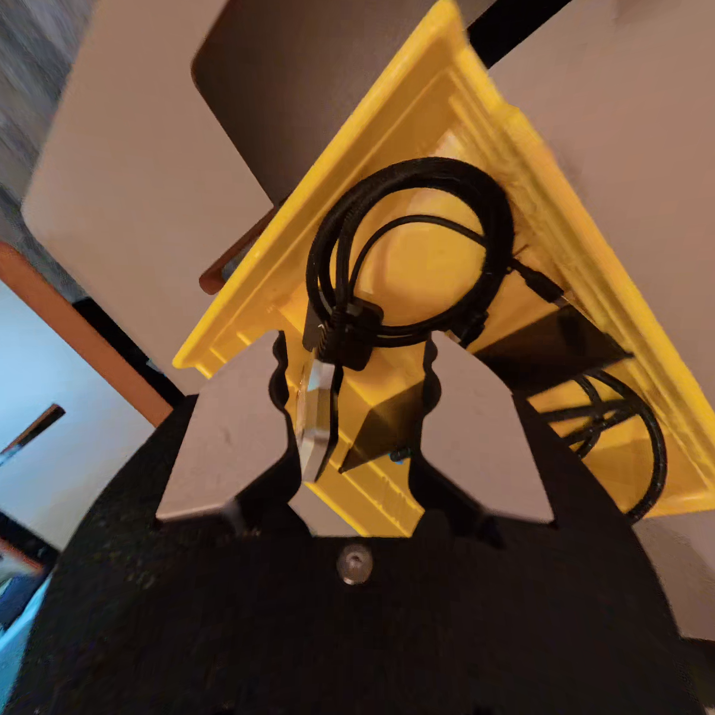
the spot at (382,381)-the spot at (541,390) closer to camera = the spot at (541,390)
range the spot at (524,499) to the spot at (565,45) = 21 cm
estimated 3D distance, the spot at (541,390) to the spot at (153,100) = 32 cm
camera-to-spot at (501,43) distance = 15 cm
